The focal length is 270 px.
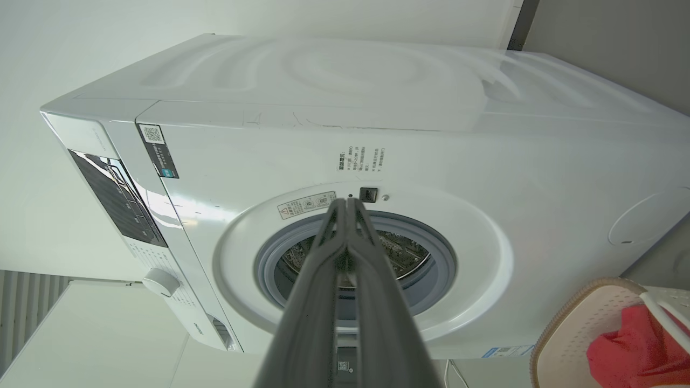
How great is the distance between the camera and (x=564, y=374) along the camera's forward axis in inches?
18.34

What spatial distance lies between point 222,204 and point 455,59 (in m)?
0.554

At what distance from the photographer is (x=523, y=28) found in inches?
28.66

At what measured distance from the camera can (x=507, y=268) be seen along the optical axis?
41.8 cm

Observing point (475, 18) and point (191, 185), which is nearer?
point (191, 185)

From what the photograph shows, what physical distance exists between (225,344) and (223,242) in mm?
381

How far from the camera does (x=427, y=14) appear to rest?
2.311 feet

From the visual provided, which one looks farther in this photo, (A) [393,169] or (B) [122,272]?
(B) [122,272]

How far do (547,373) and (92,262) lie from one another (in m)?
1.848

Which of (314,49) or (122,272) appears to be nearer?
(314,49)

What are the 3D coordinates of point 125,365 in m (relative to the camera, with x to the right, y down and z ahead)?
(-1.002, 0.798, 1.149)

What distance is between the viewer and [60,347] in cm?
115.1

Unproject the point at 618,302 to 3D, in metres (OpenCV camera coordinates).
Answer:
(0.416, 0.169, 0.378)

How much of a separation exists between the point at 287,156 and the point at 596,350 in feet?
1.848

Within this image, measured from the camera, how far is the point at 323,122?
26.8 cm

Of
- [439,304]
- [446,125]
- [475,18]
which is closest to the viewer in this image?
[446,125]

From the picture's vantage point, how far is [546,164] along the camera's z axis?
28.9 centimetres

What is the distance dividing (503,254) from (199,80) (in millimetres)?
509

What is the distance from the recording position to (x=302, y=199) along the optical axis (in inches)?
13.60

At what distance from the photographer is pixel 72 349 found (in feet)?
3.792

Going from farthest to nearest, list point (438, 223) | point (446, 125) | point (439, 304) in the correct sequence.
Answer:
point (439, 304) > point (438, 223) > point (446, 125)

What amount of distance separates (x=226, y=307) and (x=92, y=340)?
1321mm

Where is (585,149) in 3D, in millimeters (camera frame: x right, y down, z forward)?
(262, -45, 278)
